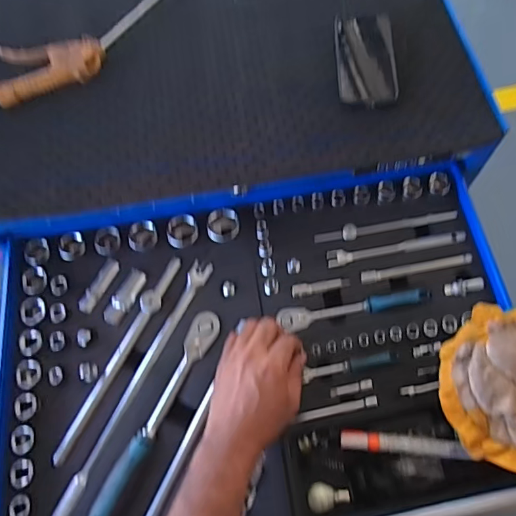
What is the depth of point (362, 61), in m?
0.575
